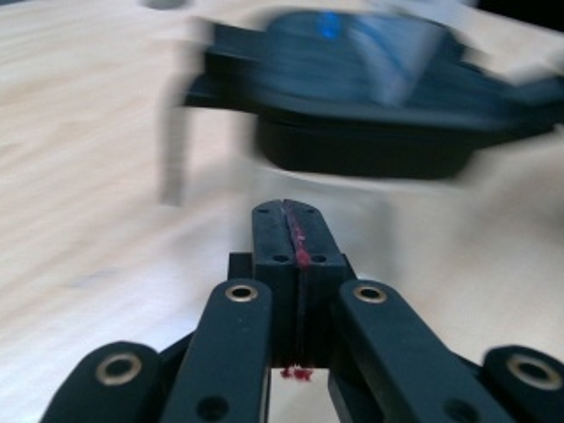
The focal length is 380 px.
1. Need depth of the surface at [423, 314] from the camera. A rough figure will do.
16 cm.
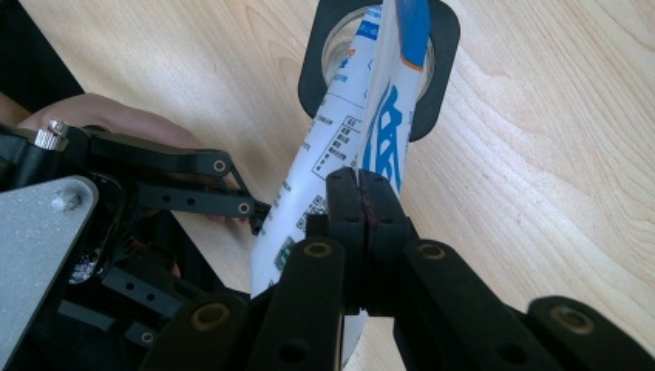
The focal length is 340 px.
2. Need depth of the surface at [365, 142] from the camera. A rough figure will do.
12 cm.
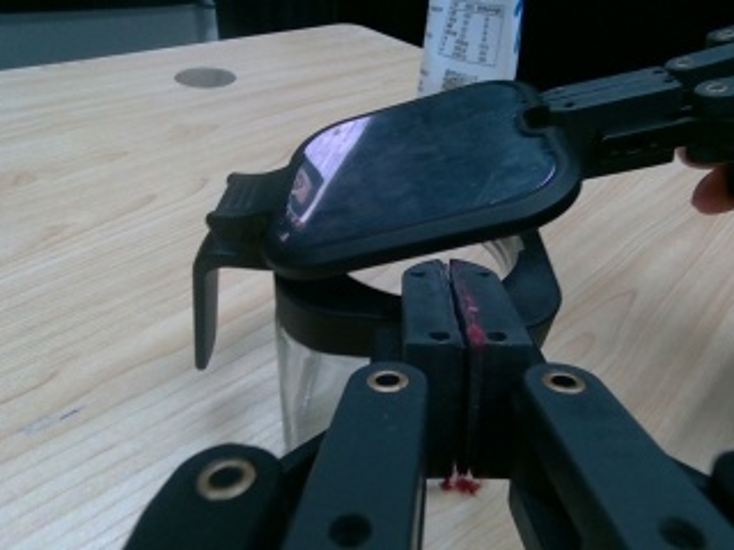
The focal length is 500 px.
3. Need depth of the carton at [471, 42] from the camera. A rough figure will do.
24 cm.
